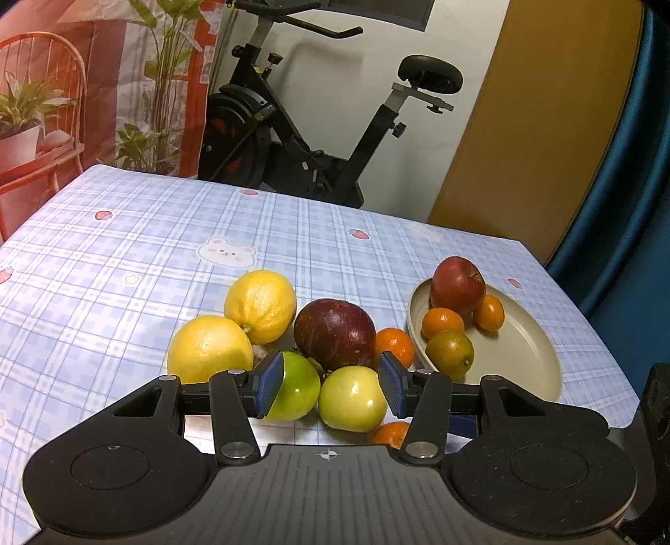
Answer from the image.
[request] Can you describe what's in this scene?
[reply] A black two-fingered gripper is held over a table covered with a blue and white checked cloth. Yellow, green, orange and dark purple fruits are grouped in front of it, and a round plate nearby holds a few more. Behind the table are an exercise bike, a printed hanging with plants and a chair on it, and a blue curtain.
[request] Distance of the spot at pixel (x=246, y=362) from the lens?
[reply] 18.8 cm
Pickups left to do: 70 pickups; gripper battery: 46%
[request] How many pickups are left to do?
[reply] 70 pickups.
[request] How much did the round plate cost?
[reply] I can't tell its price from the photo.
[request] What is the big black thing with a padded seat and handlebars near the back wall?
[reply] It is an exercise bike.
